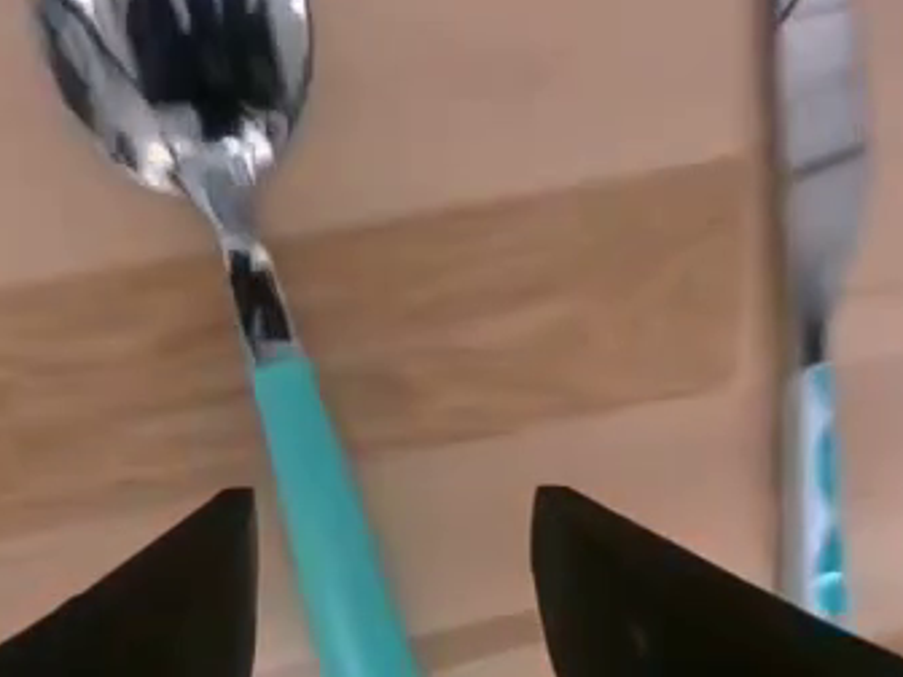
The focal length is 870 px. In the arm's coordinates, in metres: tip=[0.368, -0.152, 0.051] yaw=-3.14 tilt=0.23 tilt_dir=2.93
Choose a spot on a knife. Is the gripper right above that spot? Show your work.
Knife: pixel (818, 71)
Spot straight below the gripper: (322, 380)
Gap right in the image ≈ 0.093 m
Gap up in the image ≈ 0.051 m
Image right, in the arm's axes = (cos(yaw), sin(yaw)) = (cos(-3.14), sin(-3.14)) = (-1.000, -0.002)
Image up, in the arm's axes = (-sin(yaw), cos(yaw)) = (0.002, -1.000)
Move = gap right * image right + gap up * image up = 0.093 * (-1.000, -0.002) + 0.051 * (0.002, -1.000) = (-0.093, -0.051) m
Target = tip + move = (0.368, -0.152) + (-0.093, -0.051) = (0.275, -0.203) m
Length of the move = sqrt((-0.093)^2 + (-0.051)^2) = 0.106 m
Lined up (within 0.02 m)? 0.106 >= 0.02, so no
